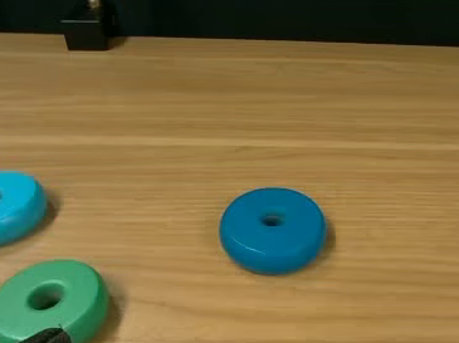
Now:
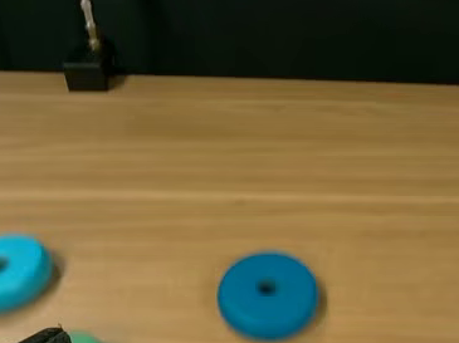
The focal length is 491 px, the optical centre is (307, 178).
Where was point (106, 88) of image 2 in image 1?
[106, 48]
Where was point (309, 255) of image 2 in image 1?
[316, 195]
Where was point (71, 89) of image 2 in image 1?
[70, 49]
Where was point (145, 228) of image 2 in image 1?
[144, 170]
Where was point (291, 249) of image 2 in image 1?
[296, 190]
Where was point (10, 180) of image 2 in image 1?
[6, 126]
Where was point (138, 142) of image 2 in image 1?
[139, 93]
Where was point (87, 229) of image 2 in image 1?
[84, 170]
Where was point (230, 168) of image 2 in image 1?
[233, 117]
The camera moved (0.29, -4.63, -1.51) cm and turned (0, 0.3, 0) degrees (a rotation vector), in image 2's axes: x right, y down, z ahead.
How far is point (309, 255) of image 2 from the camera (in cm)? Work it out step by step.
Same point in image 1: (316, 195)
Lens distortion: small
Without the rotation = (316, 195) rotated by (0, -0.3, 0) degrees = (313, 195)
Disparity in y = 195 - 255 = -60 px
Pixels from centre = 195 - 178 = 17 px
Depth = (focal length * move down - pixels from centre * move ahead) / disparity = (491 * (-4.63) - 17 * (-1.51)) / (-60) = (-2273.33 - (-25.67)) / (-60) = -2247.66 / (-60) = 37.5 cm
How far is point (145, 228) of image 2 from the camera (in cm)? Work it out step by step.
Same point in image 1: (144, 170)
Lens distortion: small
Without the rotation = (144, 170) rotated by (0, -0.3, 0) degrees = (141, 170)
Disparity in y = 170 - 228 = -58 px
Pixels from centre = 170 - 178 = -8 px
Depth = (focal length * move down - pixels from centre * move ahead) / disparity = (491 * (-4.63) - (-8) * (-1.51)) / (-58) = (-2273.33 - 12.08) / (-58) = -2285.41 / (-58) = 39.4 cm
